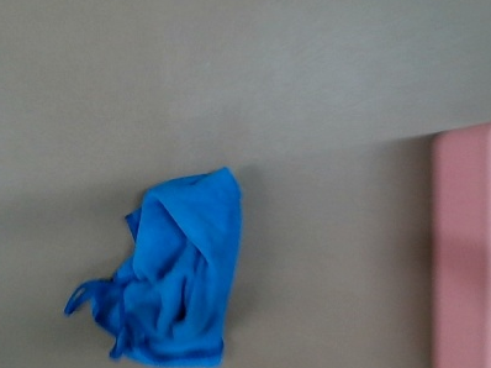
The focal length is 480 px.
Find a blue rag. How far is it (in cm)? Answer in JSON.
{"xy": [162, 306], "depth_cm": 33.6}
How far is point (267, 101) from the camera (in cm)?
34.0
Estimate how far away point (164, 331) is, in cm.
33.8
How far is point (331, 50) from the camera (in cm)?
33.4
